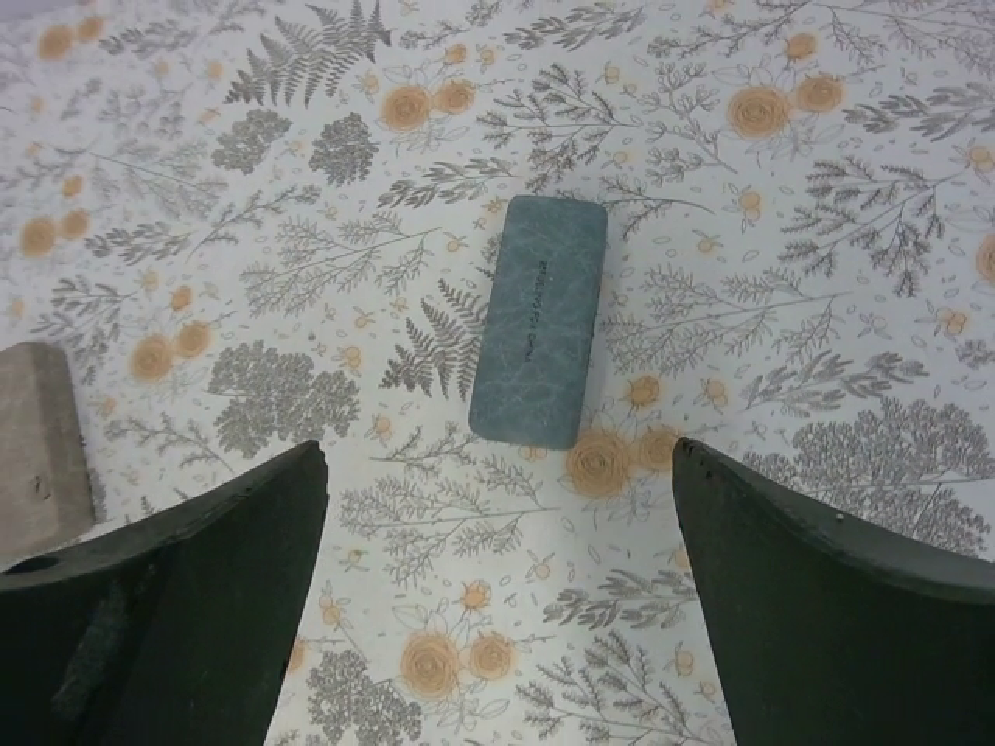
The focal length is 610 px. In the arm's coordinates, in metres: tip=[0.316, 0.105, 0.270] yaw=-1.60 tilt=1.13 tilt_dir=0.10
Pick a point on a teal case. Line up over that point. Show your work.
Teal case: at (526, 400)
Spot straight below the gripper: (603, 502)
Offset right in the image ~ -0.041 m
Offset up in the image ~ 0.061 m
Image right, in the arm's axes = (cos(yaw), sin(yaw)) = (cos(-1.60), sin(-1.60)) = (-0.029, -1.000)
Image up, in the arm's axes = (-sin(yaw), cos(yaw)) = (1.000, -0.029)
Move = offset right * image right + offset up * image up = -0.041 * (-0.029, -1.000) + 0.061 * (1.000, -0.029) = (0.062, 0.039) m
Goal = tip + move = (0.316, 0.105) + (0.062, 0.039) = (0.378, 0.144) m
Distance to move = sqrt(0.062**2 + 0.039**2) = 0.073 m
Lined up before the move (within 0.02 m)? 0.073 >= 0.02, so no
